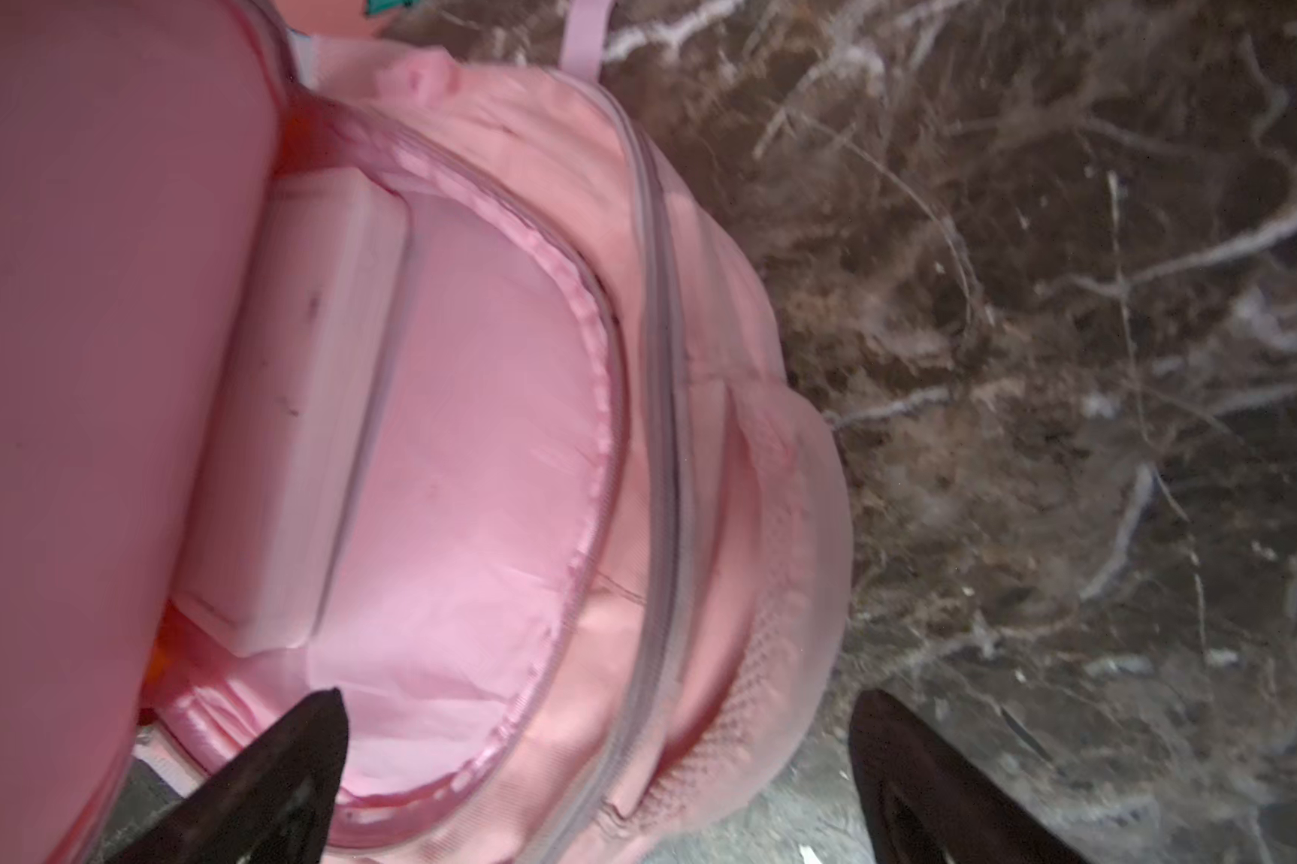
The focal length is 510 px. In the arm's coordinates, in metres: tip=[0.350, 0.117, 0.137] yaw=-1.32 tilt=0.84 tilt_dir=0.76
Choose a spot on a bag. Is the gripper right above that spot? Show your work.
Bag: at (636, 490)
Spot straight below the gripper: (690, 659)
Gap right in the picture ≈ -0.014 m
Gap up in the picture ≈ 0.047 m
Picture right, in the arm's axes = (cos(yaw), sin(yaw)) = (cos(-1.32), sin(-1.32)) = (0.248, -0.969)
Picture up, in the arm's axes = (-sin(yaw), cos(yaw)) = (0.969, 0.248)
Move = gap right × picture right + gap up × picture up = -0.014 × (0.248, -0.969) + 0.047 × (0.969, 0.248) = (0.042, 0.025) m
Target = tip + move = (0.350, 0.117) + (0.042, 0.025) = (0.392, 0.142) m
Length of the move = √(0.042² + 0.025²) = 0.049 m
Lined up (within 0.02 m)? 0.049 ≥ 0.02, so no
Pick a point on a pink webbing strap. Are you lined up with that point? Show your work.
Pink webbing strap: at (586, 51)
Spot straight below the gripper: (690, 659)
Gap right in the picture ≈ -0.053 m
Gap up in the picture ≈ 0.275 m
Picture right, in the arm's axes = (cos(yaw), sin(yaw)) = (cos(-1.32), sin(-1.32)) = (0.248, -0.969)
Picture up, in the arm's axes = (-sin(yaw), cos(yaw)) = (0.969, 0.248)
Move = gap right × picture right + gap up × picture up = -0.053 × (0.248, -0.969) + 0.275 × (0.969, 0.248) = (0.253, 0.120) m
Target = tip + move = (0.350, 0.117) + (0.253, 0.120) = (0.603, 0.237) m
Length of the move = √(0.253² + 0.120²) = 0.280 m
Lined up (within 0.02 m)? 0.280 ≥ 0.02, so no
